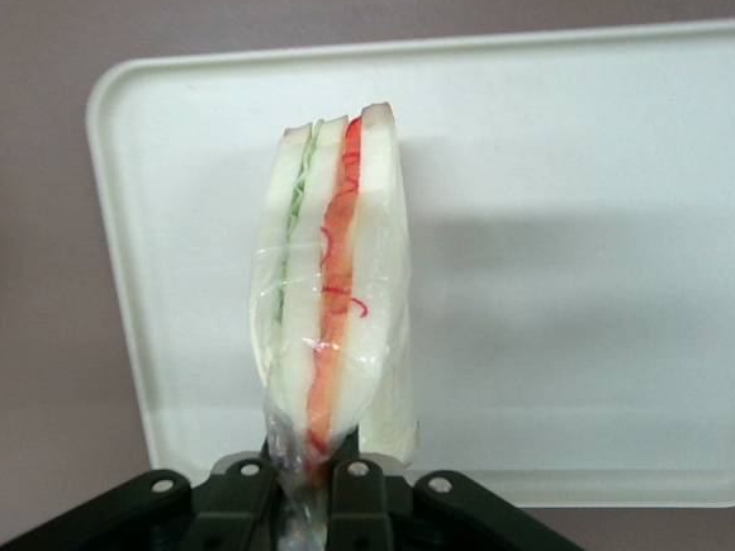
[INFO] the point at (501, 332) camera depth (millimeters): 284
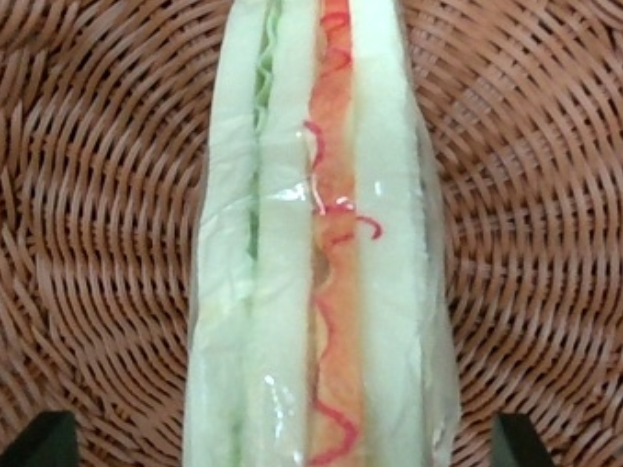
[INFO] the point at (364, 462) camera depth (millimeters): 138
